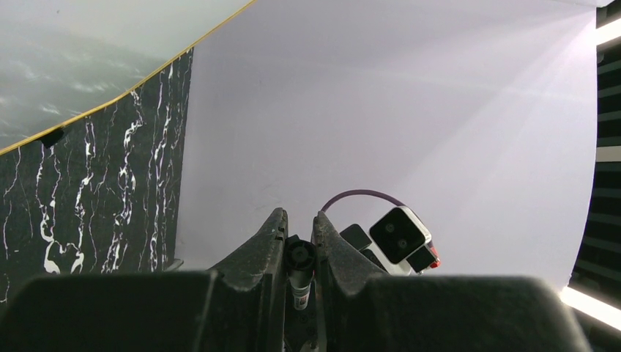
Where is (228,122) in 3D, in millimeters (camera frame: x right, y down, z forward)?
(-181, -134, 747)

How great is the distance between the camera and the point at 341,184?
2.493 feet

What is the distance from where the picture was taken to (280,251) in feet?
0.322

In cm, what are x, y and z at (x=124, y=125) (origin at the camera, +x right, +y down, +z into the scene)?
(-26.5, -7.8, 46.2)

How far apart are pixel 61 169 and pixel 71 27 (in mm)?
271

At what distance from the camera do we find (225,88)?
744mm

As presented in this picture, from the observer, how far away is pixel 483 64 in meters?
0.747

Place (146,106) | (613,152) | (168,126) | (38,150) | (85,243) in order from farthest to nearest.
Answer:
(613,152) > (168,126) > (146,106) > (85,243) > (38,150)

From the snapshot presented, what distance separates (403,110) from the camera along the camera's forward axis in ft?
2.481

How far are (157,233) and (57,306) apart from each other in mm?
651

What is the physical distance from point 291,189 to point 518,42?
2.113 feet

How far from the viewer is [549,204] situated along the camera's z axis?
757 millimetres

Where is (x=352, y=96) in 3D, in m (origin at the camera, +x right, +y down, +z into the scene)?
(0.114, -0.197, 0.754)

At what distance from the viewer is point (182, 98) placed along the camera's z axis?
2.216 feet

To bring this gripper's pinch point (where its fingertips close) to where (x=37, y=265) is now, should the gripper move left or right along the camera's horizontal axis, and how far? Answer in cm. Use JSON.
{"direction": "left", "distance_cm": 27.5}

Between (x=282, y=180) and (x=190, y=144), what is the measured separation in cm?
23.0

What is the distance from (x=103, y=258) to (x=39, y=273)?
0.116 metres

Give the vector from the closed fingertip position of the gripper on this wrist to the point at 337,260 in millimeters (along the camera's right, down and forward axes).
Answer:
(11, 4, -64)

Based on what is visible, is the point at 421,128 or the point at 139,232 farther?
the point at 421,128

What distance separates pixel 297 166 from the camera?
29.75 inches

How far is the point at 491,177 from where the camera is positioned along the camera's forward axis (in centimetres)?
75.5

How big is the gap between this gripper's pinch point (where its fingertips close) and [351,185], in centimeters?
62.1

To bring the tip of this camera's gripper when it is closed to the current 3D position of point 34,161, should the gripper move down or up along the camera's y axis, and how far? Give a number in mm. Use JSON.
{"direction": "up", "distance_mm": 35}

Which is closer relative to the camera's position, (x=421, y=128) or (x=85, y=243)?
(x=85, y=243)

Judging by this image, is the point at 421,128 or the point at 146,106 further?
the point at 421,128

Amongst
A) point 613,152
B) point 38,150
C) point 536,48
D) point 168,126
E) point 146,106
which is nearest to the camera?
point 38,150

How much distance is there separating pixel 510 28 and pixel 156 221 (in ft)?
2.951
